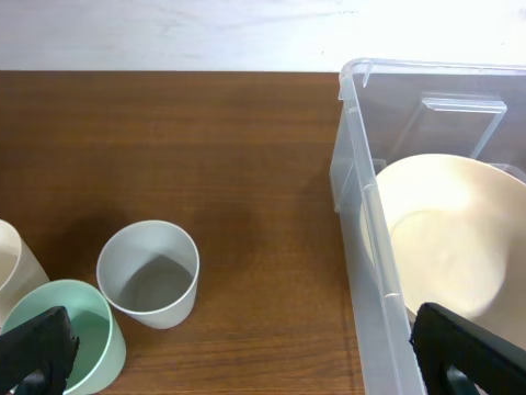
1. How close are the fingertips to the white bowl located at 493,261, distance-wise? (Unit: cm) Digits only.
34.6
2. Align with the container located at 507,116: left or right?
right
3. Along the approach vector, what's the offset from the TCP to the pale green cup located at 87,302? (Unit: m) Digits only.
0.147
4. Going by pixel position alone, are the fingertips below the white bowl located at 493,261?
yes
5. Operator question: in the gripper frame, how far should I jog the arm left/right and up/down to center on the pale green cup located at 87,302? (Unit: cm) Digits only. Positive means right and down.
[-12.9, 12.8]
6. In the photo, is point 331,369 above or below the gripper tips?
below
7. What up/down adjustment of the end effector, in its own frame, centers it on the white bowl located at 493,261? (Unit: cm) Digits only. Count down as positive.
13.4
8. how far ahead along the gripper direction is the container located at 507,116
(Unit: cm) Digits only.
31.0
